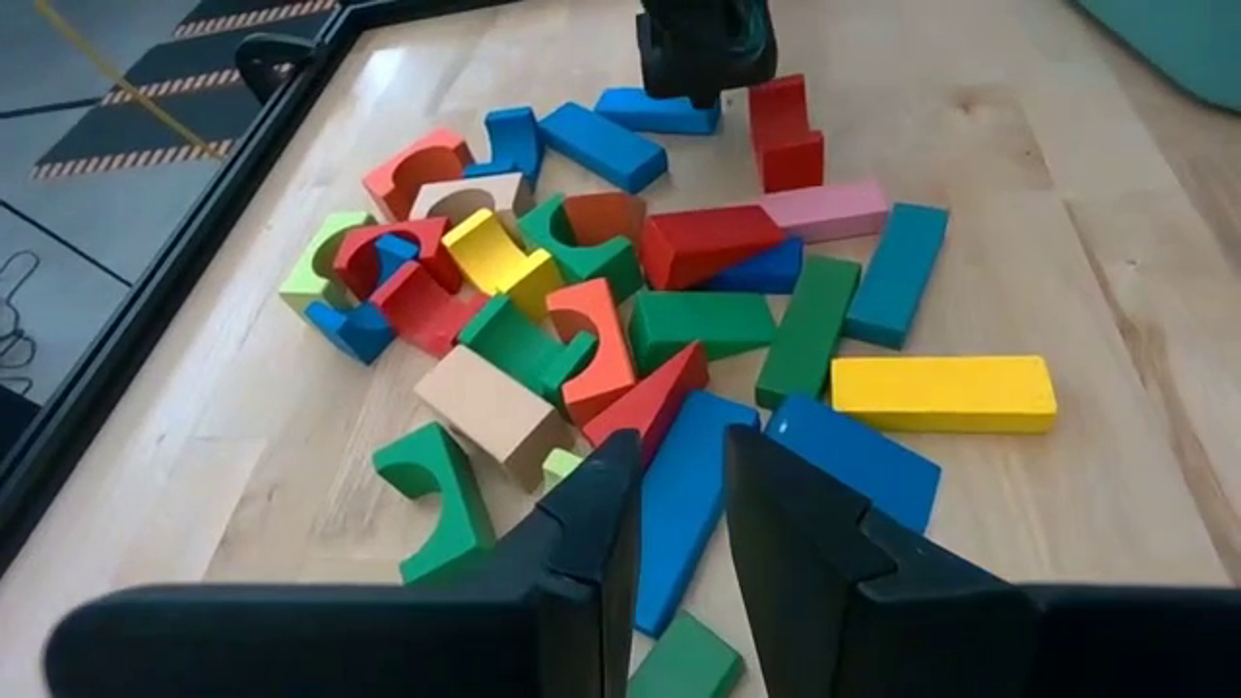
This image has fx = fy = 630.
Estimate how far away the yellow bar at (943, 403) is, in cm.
23.8
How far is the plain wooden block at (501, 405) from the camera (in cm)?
24.9
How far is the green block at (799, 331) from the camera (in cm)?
25.2
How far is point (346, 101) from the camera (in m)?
0.499
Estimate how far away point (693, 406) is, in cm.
24.7
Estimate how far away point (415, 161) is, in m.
0.375
